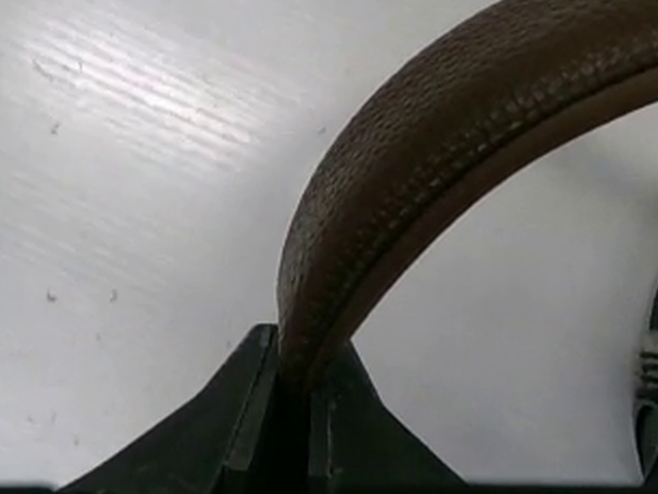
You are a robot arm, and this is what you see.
the brown headband at (553, 55) depth from viewpoint	10.3 centimeters
farther object (the surface at (374, 16) | the surface at (346, 281))	the surface at (374, 16)
d(the surface at (253, 214), the brown headband at (553, 55))	25.6 centimeters
the surface at (568, 294) to the surface at (613, 477) dist	8.6 centimeters
